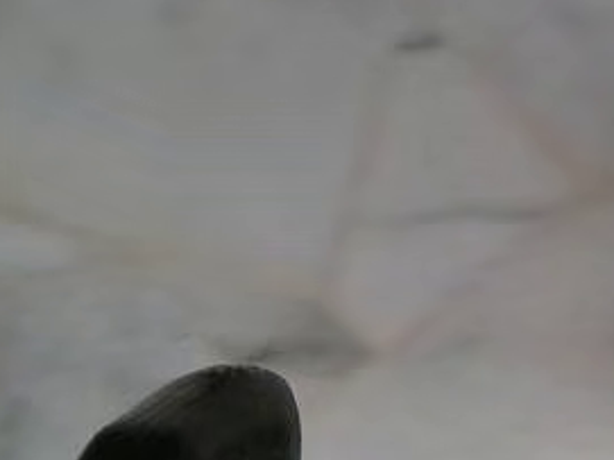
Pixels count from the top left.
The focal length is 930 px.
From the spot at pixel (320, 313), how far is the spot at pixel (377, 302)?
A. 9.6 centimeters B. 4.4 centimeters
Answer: B
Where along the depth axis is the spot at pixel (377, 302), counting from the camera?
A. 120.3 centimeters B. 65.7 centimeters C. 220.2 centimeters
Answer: B
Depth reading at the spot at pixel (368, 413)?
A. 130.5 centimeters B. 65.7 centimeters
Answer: B
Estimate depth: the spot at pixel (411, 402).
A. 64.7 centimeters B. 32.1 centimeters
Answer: A
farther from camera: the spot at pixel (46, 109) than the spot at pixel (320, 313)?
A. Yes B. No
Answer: A
